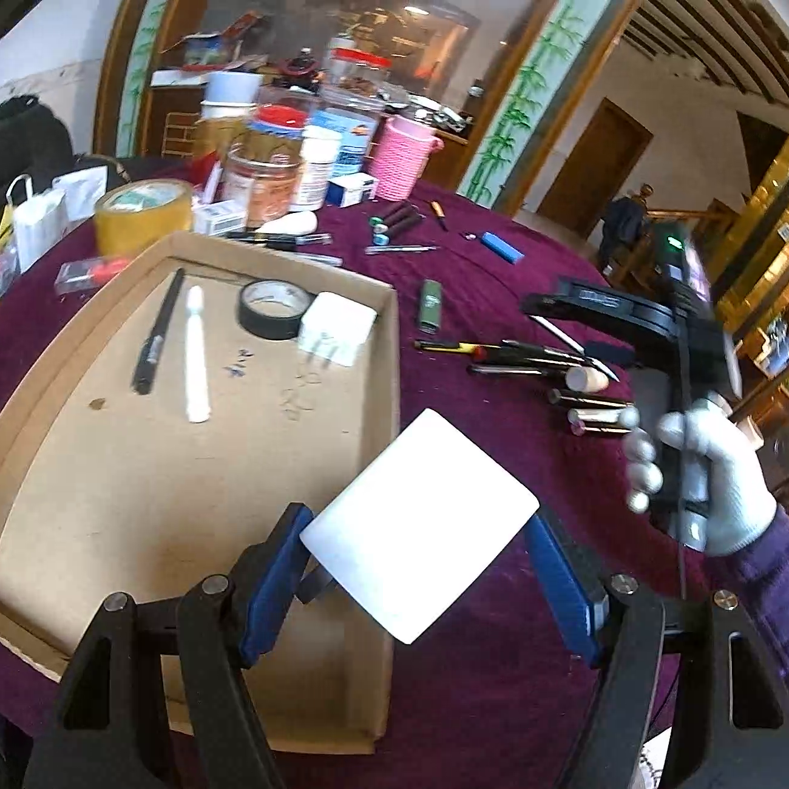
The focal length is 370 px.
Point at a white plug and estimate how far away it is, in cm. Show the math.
Pixel: (337, 328)
Endpoints: (302, 317), (366, 342)
Apparent size = sqrt((366 - 302)**2 + (342 - 317)**2) = 69 px
True size ~ 4.8 cm
Depth = focal length * true size / apparent size = 370 * 4.8 / 69 = 25.7 cm
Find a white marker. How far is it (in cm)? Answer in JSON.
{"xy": [196, 358], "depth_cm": 20.3}
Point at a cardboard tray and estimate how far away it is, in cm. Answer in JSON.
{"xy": [388, 388], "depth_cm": 21.6}
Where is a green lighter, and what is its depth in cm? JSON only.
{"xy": [431, 303], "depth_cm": 35.0}
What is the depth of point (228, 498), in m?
0.167
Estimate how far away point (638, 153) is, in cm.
350.5
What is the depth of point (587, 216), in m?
4.346
